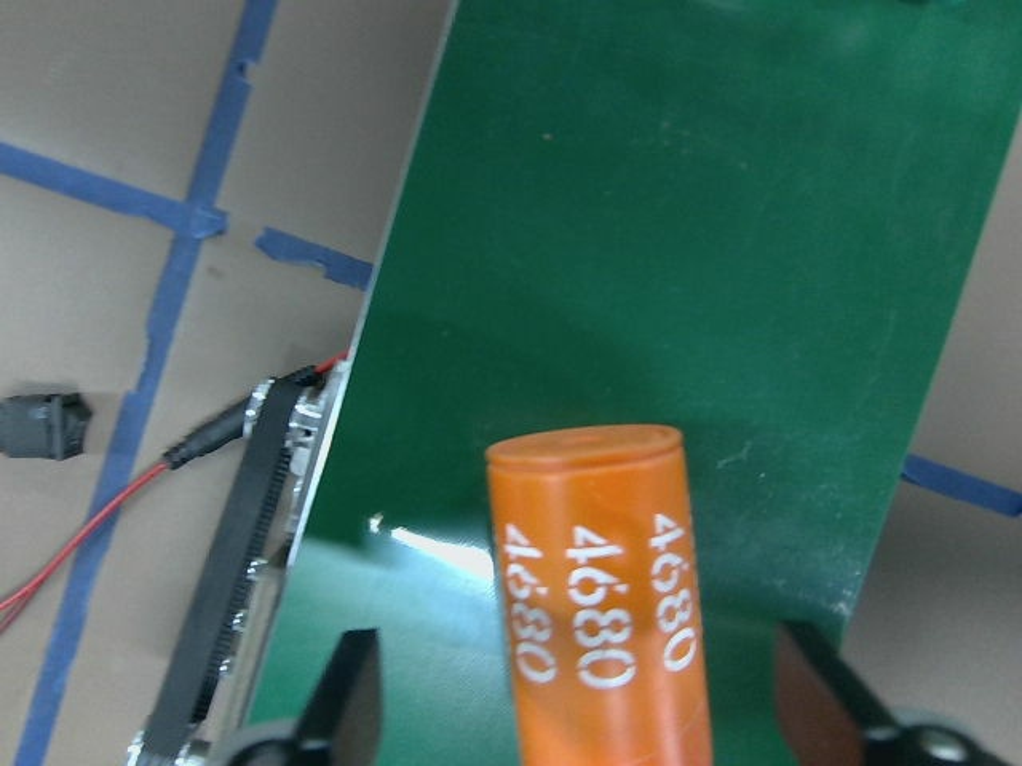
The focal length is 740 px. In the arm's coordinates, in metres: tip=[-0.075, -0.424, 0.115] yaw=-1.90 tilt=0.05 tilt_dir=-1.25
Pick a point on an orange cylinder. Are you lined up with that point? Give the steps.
Orange cylinder: pixel (601, 607)
Spot straight below the gripper: (572, 650)
Gap right in the image ≈ 0.005 m
Gap up in the image ≈ 0.012 m
Image right, in the arm's axes = (cos(yaw), sin(yaw)) = (cos(-1.90), sin(-1.90)) = (-0.323, -0.946)
Image up, in the arm's axes = (-sin(yaw), cos(yaw)) = (0.946, -0.323)
Move = gap right × image right + gap up × image up = 0.005 × (-0.323, -0.946) + 0.012 × (0.946, -0.323) = (0.010, -0.009) m
New position = tip + move = (-0.075, -0.424) + (0.010, -0.009) = (-0.065, -0.433) m
Distance to move = √(0.010² + (-0.009)²) = 0.013 m
Lined up (within 0.02 m)? 0.013 < 0.02, so yes
